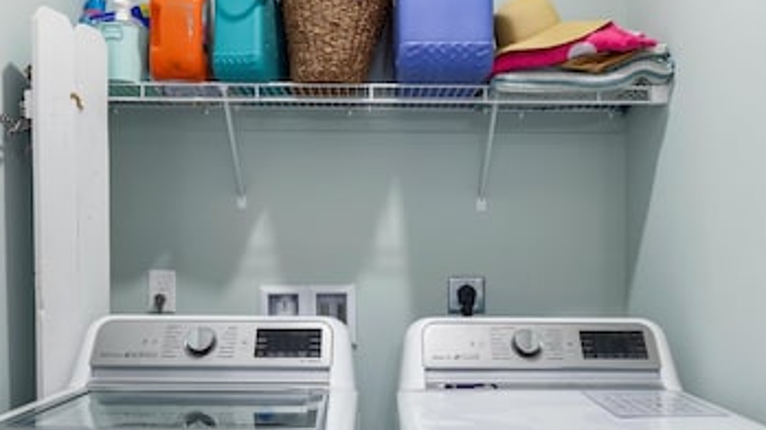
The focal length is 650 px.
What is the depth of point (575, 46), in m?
1.578
